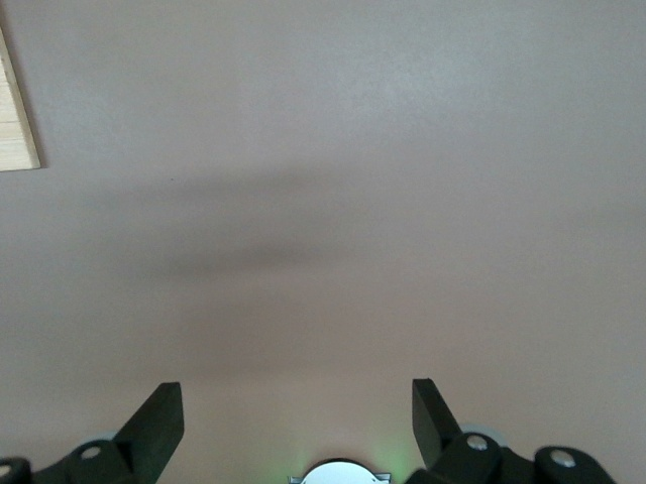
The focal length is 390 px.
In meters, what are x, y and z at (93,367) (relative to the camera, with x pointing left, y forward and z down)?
(0.395, 0.658, 0.211)

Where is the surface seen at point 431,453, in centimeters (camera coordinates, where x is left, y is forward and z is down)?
(-3.4, 12.5, 6.8)

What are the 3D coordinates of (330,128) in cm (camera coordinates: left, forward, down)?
(-0.7, 53.3, -15.7)

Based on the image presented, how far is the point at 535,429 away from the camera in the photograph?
2.200ft

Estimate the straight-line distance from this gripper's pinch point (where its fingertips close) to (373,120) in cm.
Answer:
43.6

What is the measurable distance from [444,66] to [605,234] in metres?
0.340

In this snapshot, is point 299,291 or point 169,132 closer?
point 169,132

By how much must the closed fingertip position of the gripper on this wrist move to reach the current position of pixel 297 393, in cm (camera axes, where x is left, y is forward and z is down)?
(3.7, 49.8, 19.6)

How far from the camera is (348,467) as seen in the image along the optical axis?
2.244 ft

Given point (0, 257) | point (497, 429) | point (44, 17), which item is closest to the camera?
point (44, 17)

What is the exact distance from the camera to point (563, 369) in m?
0.634

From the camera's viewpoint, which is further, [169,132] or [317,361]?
[317,361]

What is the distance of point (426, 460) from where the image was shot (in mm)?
133

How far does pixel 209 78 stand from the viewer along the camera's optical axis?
0.518 m

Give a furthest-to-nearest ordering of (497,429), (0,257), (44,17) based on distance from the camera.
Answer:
1. (497,429)
2. (0,257)
3. (44,17)

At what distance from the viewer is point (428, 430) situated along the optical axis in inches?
4.99

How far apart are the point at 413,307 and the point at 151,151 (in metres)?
0.449

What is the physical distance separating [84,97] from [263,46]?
0.844ft

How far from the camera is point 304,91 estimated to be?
0.520m

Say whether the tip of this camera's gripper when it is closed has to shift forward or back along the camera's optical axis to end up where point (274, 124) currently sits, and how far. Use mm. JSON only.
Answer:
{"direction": "forward", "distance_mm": 370}

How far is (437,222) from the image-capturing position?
1.862 feet

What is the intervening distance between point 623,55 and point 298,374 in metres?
0.646

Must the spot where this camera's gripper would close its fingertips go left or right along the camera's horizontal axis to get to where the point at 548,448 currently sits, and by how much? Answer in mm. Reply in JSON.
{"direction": "right", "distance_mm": 68}

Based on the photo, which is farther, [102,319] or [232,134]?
[102,319]

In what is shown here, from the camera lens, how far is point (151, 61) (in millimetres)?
513

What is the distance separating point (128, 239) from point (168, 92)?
22.5cm

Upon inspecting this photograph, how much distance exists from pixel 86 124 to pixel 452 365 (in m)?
0.661
